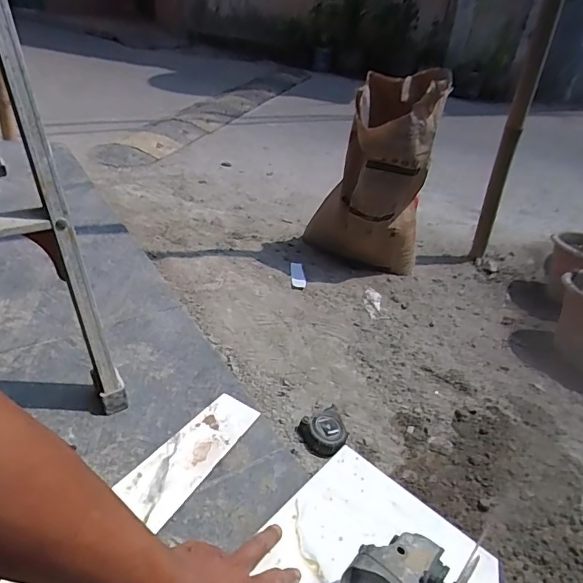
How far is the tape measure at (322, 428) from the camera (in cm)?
79.5
